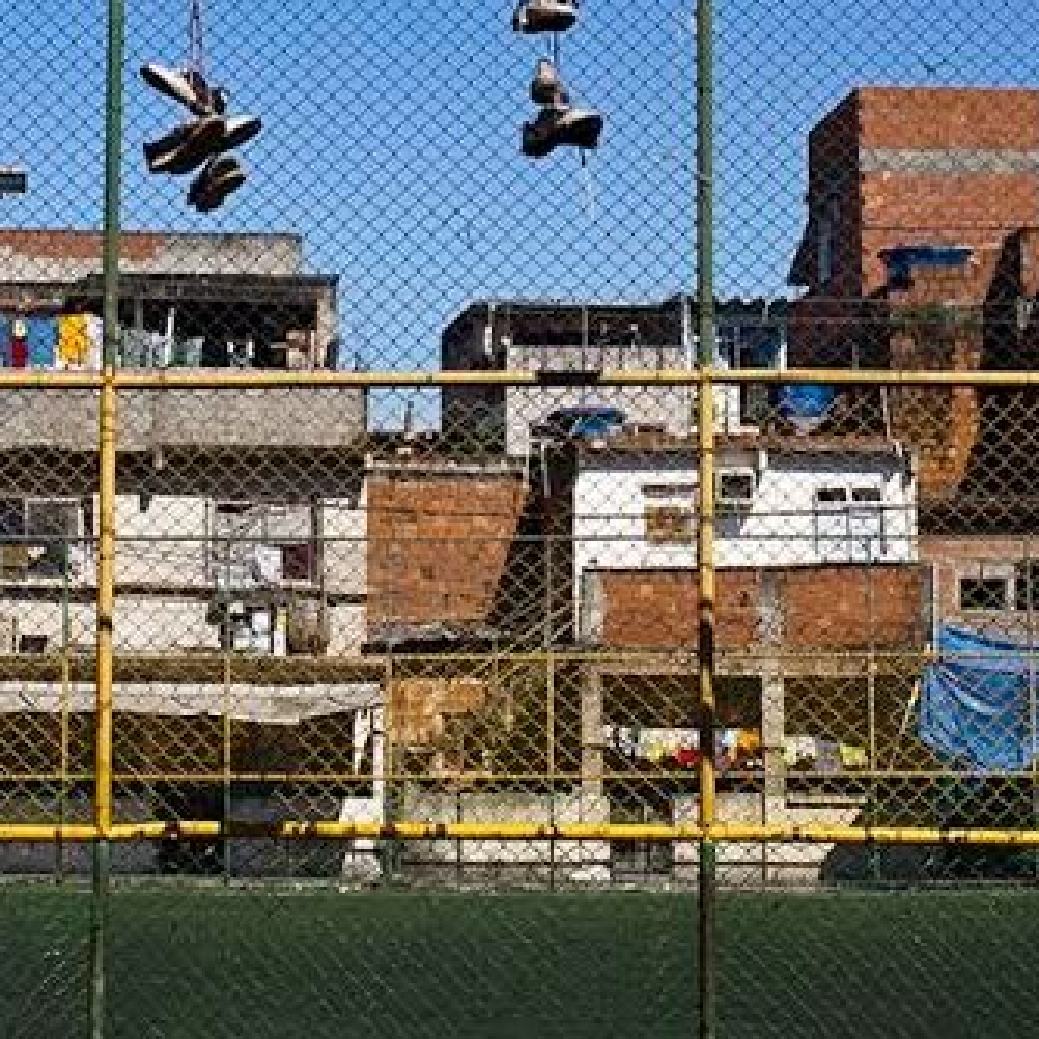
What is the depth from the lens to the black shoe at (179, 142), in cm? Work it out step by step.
Edge pixels: (144, 162), (227, 129)
Physical span across the view ≈ 28.7 cm
Span in the image = √((227 - 144)² + (162 - 129)²) = 89 px
Focal length ≈ 2560 px
Distance = focal length · physical span / span in the image = 2560 · 28.7 / 89 = 825.5 cm
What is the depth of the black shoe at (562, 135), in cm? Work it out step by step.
Edge pixels: (519, 135), (605, 124)
Physical span across the view ≈ 26.6 cm
Span in the image = √((605 - 519)² + (135 - 124)²) = 87 px
Distance = focal length · physical span / span in the image = 2560 · 26.6 / 87 = 782.7 cm
